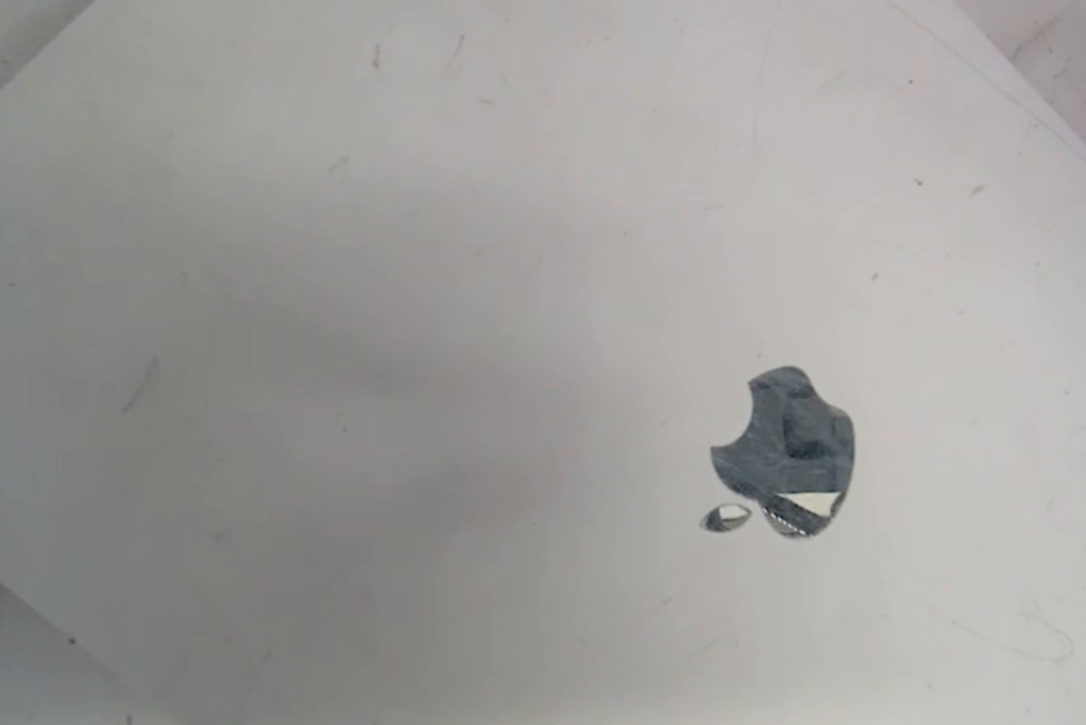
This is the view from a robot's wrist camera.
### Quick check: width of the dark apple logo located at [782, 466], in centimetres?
It's about 2.6 cm across.

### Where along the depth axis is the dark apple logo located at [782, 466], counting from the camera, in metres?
Close to 0.178 m.

